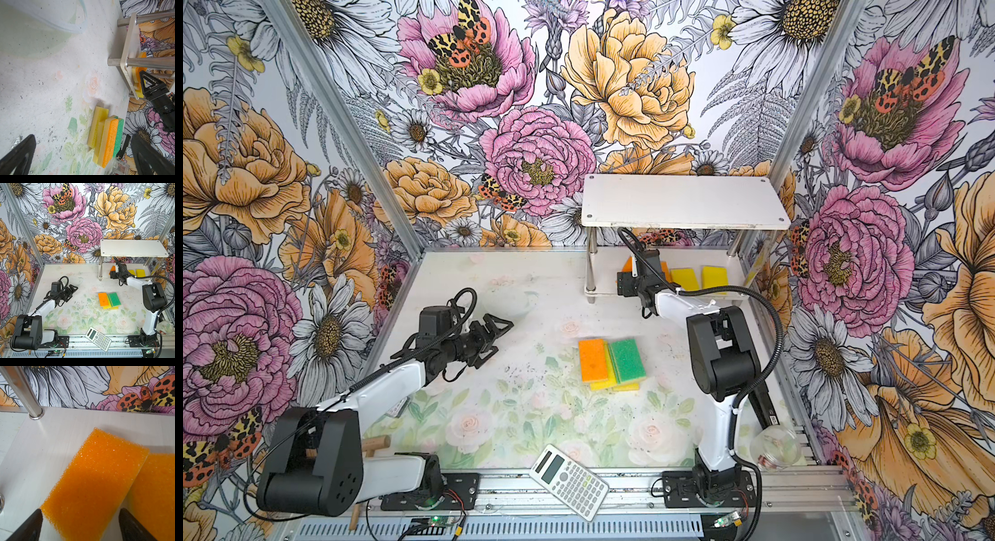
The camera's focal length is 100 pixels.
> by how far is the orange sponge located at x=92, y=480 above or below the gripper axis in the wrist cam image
Up by 1.7 centimeters
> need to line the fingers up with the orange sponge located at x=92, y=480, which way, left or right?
Right
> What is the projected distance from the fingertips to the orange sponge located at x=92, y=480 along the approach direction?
2.4 centimeters
